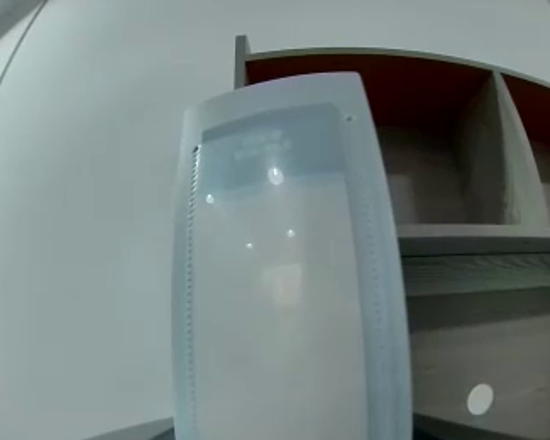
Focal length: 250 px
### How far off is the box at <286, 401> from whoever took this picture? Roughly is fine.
Approx. 6 centimetres

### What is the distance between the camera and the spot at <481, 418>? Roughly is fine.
Approx. 24 centimetres

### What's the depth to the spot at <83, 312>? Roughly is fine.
Approx. 37 centimetres

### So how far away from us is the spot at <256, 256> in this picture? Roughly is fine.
Approx. 8 centimetres

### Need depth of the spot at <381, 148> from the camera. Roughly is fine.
Approx. 39 centimetres

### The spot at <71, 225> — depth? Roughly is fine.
Approx. 43 centimetres

